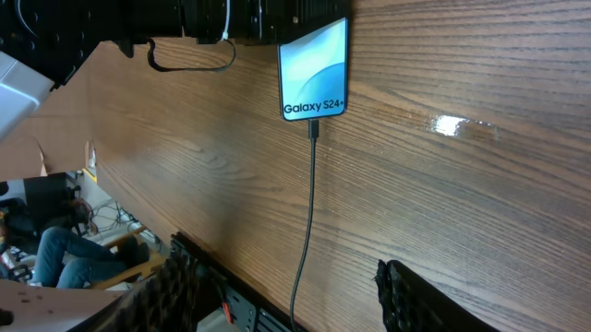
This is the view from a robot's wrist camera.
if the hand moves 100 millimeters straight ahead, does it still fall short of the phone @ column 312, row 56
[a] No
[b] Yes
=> [b] Yes
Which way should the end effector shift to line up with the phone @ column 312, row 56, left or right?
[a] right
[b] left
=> [a] right
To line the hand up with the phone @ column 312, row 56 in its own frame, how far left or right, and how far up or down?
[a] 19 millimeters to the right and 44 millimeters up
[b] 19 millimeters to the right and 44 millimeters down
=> [a] 19 millimeters to the right and 44 millimeters up
